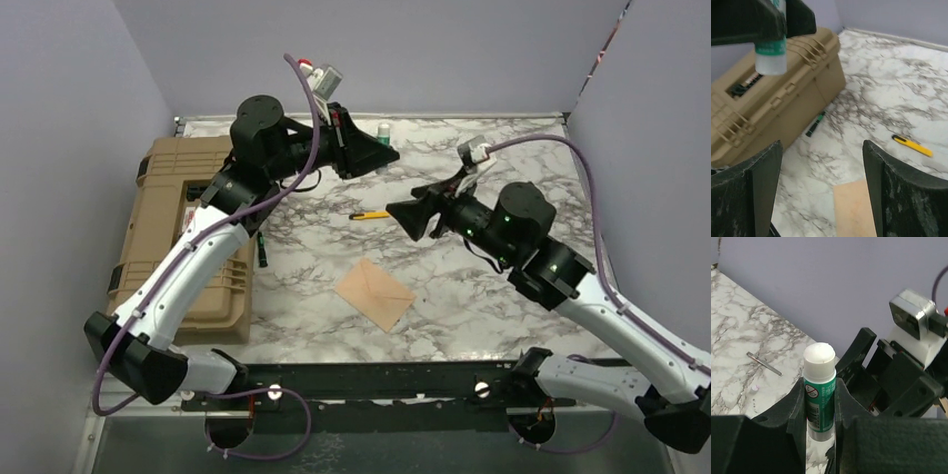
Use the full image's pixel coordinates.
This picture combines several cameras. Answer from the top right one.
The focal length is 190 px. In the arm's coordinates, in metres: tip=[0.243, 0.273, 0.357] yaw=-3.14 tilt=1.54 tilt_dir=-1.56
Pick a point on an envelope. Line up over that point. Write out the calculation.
Envelope: at (855, 210)
Where the gripper would land: (879, 225)
Error right in the picture ≈ -0.047 m
Error up in the picture ≈ 0.034 m
Picture right, in the arm's axes = (cos(yaw), sin(yaw)) = (cos(-3.14), sin(-3.14)) = (-1.000, -0.002)
Picture up, in the arm's axes = (-sin(yaw), cos(yaw)) = (0.002, -1.000)
Move = error right * picture right + error up * picture up = -0.047 * (-1.000, -0.002) + 0.034 * (0.002, -1.000) = (0.047, -0.034) m
Goal = tip + move = (0.243, 0.273) + (0.047, -0.034) = (0.290, 0.239) m
Distance to move = sqrt(0.047^2 + (-0.034)^2) = 0.058 m
Lined up before moving (within 0.02 m)? 0.058 >= 0.02, so no
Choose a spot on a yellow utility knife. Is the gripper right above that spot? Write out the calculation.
Yellow utility knife: at (912, 145)
Where the gripper would land: (879, 225)
Error right in the picture ≈ 0.107 m
Error up in the picture ≈ 0.165 m
Picture right, in the arm's axes = (cos(yaw), sin(yaw)) = (cos(-3.14), sin(-3.14)) = (-1.000, -0.002)
Picture up, in the arm's axes = (-sin(yaw), cos(yaw)) = (0.002, -1.000)
Move = error right * picture right + error up * picture up = 0.107 * (-1.000, -0.002) + 0.165 * (0.002, -1.000) = (-0.107, -0.165) m
Goal = tip + move = (0.243, 0.273) + (-0.107, -0.165) = (0.136, 0.108) m
Distance to move = sqrt((-0.107)^2 + (-0.165)^2) = 0.197 m
Lined up (within 0.02 m)? 0.197 >= 0.02, so no
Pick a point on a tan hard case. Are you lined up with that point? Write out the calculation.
Tan hard case: at (763, 98)
Where the gripper would land: (879, 225)
Error right in the picture ≈ -0.199 m
Error up in the picture ≈ 0.239 m
Picture right, in the arm's axes = (cos(yaw), sin(yaw)) = (cos(-3.14), sin(-3.14)) = (-1.000, -0.002)
Picture up, in the arm's axes = (-sin(yaw), cos(yaw)) = (0.002, -1.000)
Move = error right * picture right + error up * picture up = -0.199 * (-1.000, -0.002) + 0.239 * (0.002, -1.000) = (0.199, -0.239) m
Goal = tip + move = (0.243, 0.273) + (0.199, -0.239) = (0.442, 0.034) m
Distance to move = sqrt(0.199^2 + (-0.239)^2) = 0.311 m
Lined up (within 0.02 m)? 0.311 >= 0.02, so no
